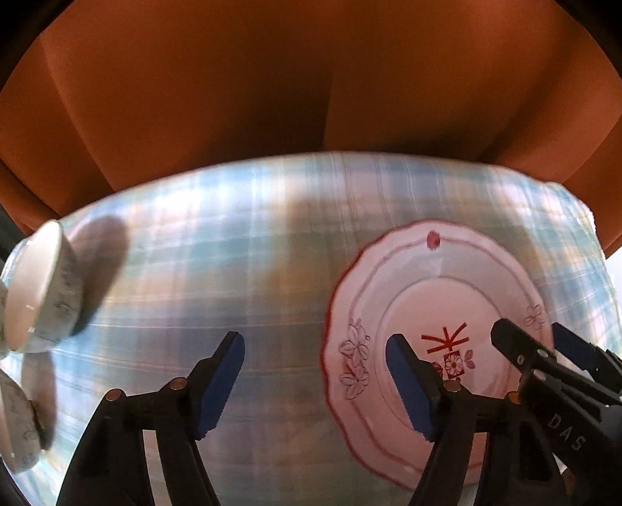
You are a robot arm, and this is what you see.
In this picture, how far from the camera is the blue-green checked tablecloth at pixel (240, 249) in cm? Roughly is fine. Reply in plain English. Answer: Looking through the camera, the blue-green checked tablecloth at pixel (240, 249) is about 18 cm away.
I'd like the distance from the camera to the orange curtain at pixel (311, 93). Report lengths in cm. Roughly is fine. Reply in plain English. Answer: The camera is separated from the orange curtain at pixel (311, 93) by 17 cm.
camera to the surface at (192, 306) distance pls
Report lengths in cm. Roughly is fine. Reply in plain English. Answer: The photo places the surface at (192, 306) at a depth of 16 cm.
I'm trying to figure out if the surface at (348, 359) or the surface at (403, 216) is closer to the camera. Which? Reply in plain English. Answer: Of the surface at (403, 216) and the surface at (348, 359), the one nearer the lens is the surface at (348, 359).
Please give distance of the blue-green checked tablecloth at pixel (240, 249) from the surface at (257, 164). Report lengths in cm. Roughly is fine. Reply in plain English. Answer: The blue-green checked tablecloth at pixel (240, 249) and the surface at (257, 164) sit about 9 cm from each other.
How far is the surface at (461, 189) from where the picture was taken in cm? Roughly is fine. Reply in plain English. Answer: The surface at (461, 189) is at a depth of 21 cm.
